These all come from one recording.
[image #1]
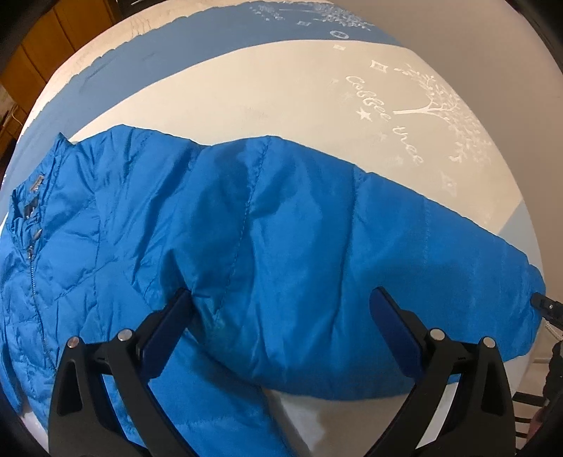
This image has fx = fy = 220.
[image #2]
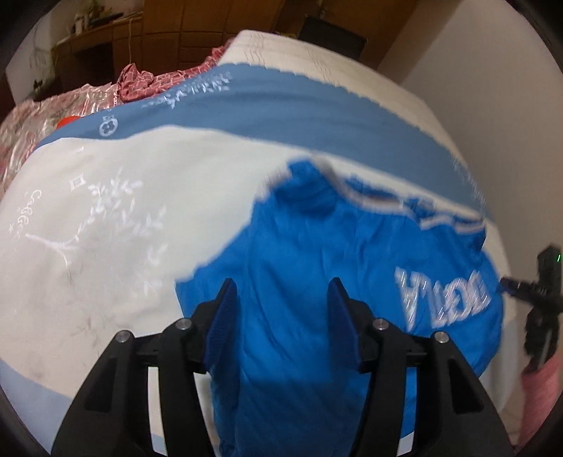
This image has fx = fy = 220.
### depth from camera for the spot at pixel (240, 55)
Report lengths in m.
0.40 meters

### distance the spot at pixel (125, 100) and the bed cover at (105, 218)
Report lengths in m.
0.72 meters

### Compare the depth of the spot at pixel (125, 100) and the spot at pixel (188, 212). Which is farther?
The spot at pixel (125, 100)

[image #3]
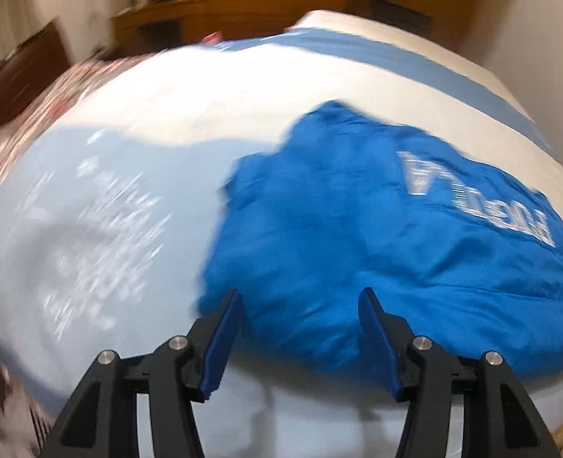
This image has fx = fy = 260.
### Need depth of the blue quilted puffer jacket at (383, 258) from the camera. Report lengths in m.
0.17 meters

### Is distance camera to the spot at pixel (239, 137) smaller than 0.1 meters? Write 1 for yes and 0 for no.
0

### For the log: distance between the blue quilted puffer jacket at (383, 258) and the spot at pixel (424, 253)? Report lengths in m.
0.03 meters

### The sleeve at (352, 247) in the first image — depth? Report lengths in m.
0.12 meters

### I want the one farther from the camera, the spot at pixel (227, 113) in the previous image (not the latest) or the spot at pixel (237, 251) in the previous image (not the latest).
The spot at pixel (227, 113) in the previous image (not the latest)

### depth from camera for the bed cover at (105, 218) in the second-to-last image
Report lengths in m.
0.17 meters

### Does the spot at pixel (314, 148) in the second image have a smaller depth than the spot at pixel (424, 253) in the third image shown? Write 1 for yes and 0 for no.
0

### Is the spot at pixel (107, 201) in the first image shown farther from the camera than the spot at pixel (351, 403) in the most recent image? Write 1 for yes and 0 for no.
0

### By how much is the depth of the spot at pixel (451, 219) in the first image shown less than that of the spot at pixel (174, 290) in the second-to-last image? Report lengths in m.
0.03 meters

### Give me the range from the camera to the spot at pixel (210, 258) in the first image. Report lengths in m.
0.12 meters

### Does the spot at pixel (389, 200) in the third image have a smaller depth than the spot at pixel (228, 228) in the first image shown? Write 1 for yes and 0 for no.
0

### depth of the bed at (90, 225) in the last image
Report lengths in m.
0.23 meters

